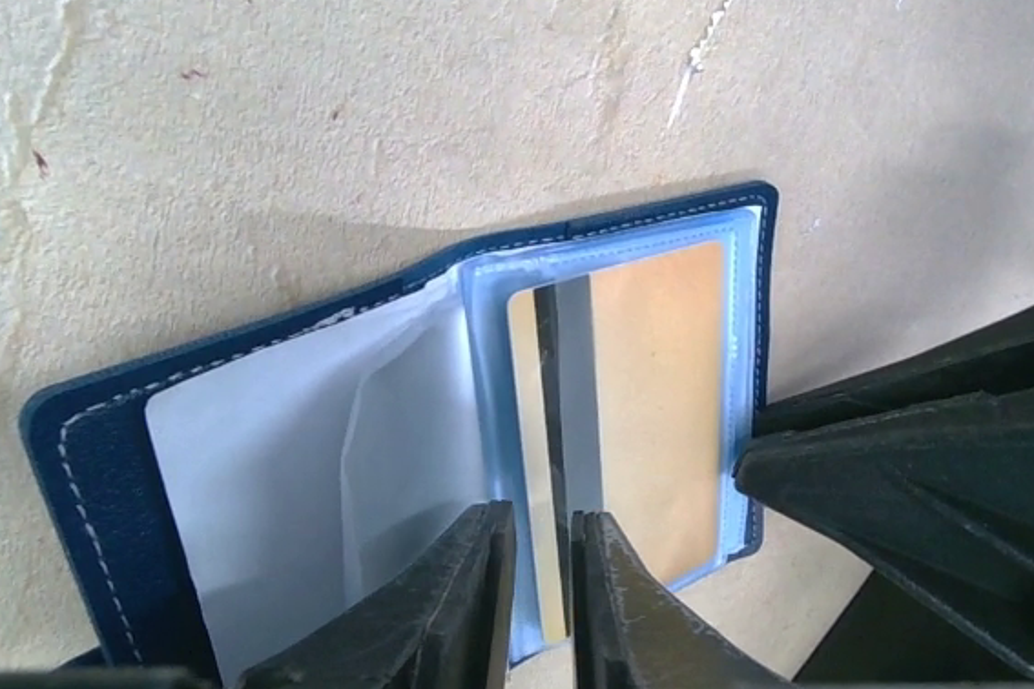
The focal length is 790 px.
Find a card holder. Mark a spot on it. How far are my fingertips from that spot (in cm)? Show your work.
Where the fingertips would meet: at (542, 522), depth ≈ 14.8 cm
Card holder: at (261, 462), depth ≈ 13.8 cm
Ahead = object depth − fingertip depth = 13.8 − 14.8 = -1.0 cm
Right of the fingertips ≈ -4.9 cm
Down from the fingertips ≈ -1.2 cm
Straight-line distance = √(ahead² + right² + down²) = √((-1.0)² + (-4.9)² + (-1.2)²) = 5.1 cm
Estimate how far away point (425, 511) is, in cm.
16.1
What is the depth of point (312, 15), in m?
0.123
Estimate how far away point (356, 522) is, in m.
0.153
